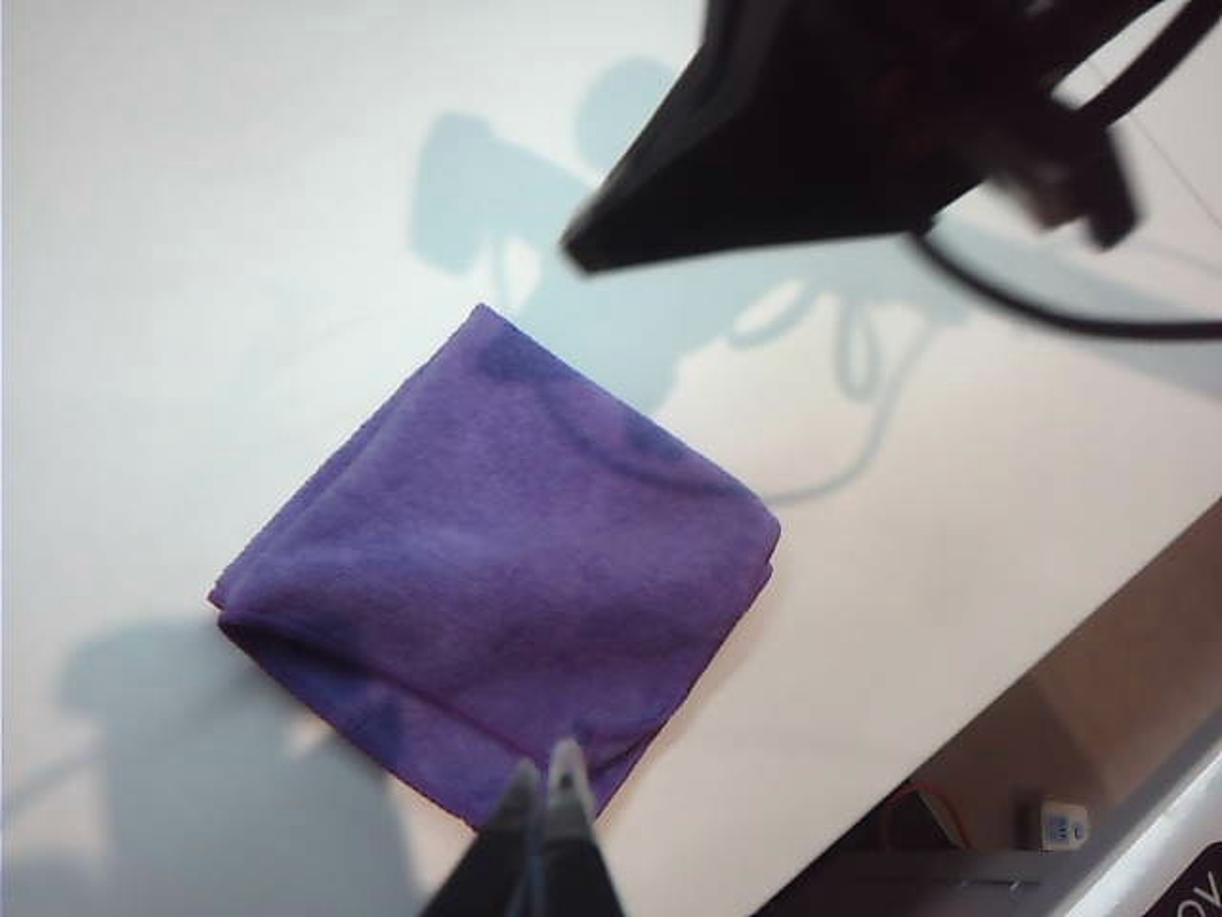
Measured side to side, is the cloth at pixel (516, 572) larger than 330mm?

no

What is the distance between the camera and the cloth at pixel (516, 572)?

0.29m

